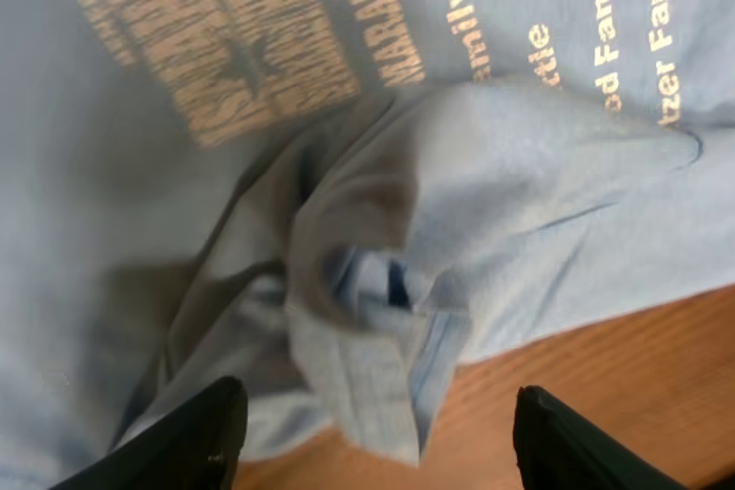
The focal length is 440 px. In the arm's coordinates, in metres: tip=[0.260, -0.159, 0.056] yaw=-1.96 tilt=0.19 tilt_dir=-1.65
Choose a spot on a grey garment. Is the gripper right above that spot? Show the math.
Grey garment: at (496, 215)
Spot straight below the gripper: (348, 269)
Error right in the picture: about 0.050 m
Error up in the picture: about 0.020 m
Picture right, in the arm's axes = (cos(yaw), sin(yaw)) = (cos(-1.96), sin(-1.96)) = (-0.379, -0.925)
Picture up, in the arm's axes = (-sin(yaw), cos(yaw)) = (0.925, -0.379)
Move = error right * picture right + error up * picture up = 0.050 * (-0.379, -0.925) + 0.020 * (0.925, -0.379) = (0.000, -0.054) m
Goal = tip + move = (0.260, -0.159) + (0.000, -0.054) = (0.260, -0.213) m
Distance to move = sqrt(0.000^2 + (-0.054)^2) = 0.054 m
Lined up (within 0.02 m)? 0.054 >= 0.02, so no
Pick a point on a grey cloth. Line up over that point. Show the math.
Grey cloth: at (124, 100)
Spot straight below the gripper: (348, 269)
Error right in the picture: about -0.062 m
Error up in the picture: about 0.058 m
Picture right, in the arm's axes = (cos(yaw), sin(yaw)) = (cos(-1.96), sin(-1.96)) = (-0.379, -0.925)
Picture up, in the arm's axes = (-sin(yaw), cos(yaw)) = (0.925, -0.379)
Move = error right * picture right + error up * picture up = -0.062 * (-0.379, -0.925) + 0.058 * (0.925, -0.379) = (0.077, 0.035) m
Goal = tip + move = (0.260, -0.159) + (0.077, 0.035) = (0.337, -0.124) m
Distance to move = sqrt(0.077^2 + 0.035^2) = 0.085 m
Lined up before the move (within 0.02 m)? 0.085 >= 0.02, so no
